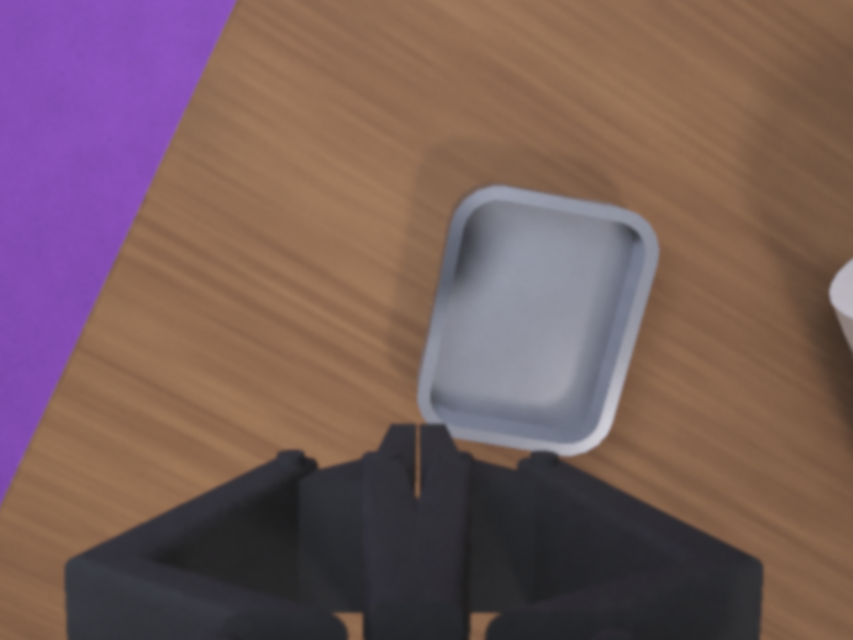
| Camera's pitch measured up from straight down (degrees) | 16 |
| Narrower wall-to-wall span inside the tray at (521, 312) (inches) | 2 |
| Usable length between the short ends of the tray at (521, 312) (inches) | 3 |
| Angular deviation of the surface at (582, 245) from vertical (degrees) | 90 |
